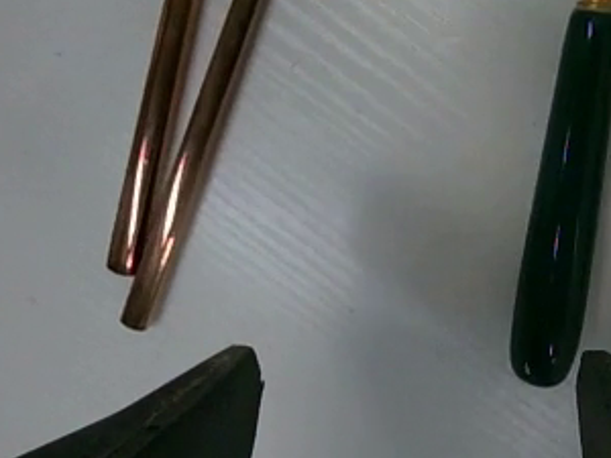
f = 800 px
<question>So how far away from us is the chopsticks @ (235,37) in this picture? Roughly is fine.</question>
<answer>18 cm</answer>
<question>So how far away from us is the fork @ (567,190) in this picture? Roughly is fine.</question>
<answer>16 cm</answer>
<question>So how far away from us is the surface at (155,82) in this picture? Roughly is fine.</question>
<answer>18 cm</answer>
